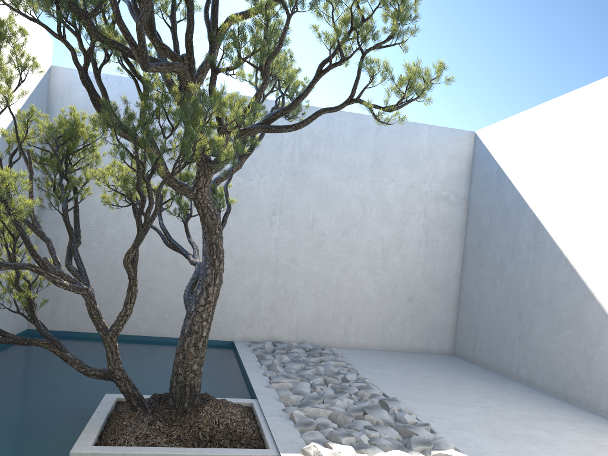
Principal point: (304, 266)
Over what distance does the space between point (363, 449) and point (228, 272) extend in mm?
3423

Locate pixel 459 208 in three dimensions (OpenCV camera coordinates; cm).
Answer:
(190, -70, 643)

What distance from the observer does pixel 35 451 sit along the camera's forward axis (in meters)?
2.54

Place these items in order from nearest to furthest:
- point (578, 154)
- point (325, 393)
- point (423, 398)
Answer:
point (325, 393), point (423, 398), point (578, 154)

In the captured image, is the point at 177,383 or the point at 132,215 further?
the point at 132,215

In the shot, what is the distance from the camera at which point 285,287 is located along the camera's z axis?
19.8 ft

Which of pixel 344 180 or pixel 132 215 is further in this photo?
pixel 344 180

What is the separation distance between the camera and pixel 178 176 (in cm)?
361

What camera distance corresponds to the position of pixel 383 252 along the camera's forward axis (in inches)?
246

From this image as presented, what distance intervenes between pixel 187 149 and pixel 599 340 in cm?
367

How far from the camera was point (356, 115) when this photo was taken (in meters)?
6.13

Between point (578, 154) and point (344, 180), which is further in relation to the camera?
point (344, 180)

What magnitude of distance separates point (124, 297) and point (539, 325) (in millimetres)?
4225

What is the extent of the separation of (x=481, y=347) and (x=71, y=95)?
17.0 feet

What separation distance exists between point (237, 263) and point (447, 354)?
279 centimetres

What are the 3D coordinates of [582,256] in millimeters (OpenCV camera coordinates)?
(2373, -79, 4471)

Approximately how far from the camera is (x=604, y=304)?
419 centimetres

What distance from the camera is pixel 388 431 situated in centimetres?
310

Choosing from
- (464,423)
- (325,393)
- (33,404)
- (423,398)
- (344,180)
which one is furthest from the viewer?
(344,180)

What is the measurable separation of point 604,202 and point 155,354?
418 centimetres

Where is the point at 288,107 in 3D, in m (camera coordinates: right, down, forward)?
(-0.07, -0.71, 2.34)

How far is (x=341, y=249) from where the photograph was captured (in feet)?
20.2

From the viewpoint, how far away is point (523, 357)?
16.8ft
